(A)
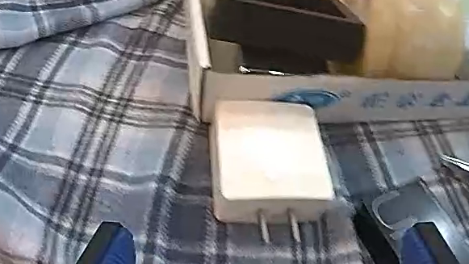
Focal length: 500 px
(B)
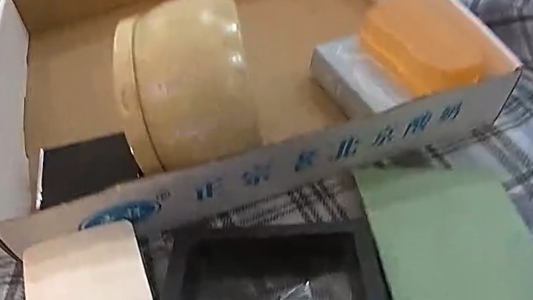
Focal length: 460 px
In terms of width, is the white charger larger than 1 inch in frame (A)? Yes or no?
Yes.
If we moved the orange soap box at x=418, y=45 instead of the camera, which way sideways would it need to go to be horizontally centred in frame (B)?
left
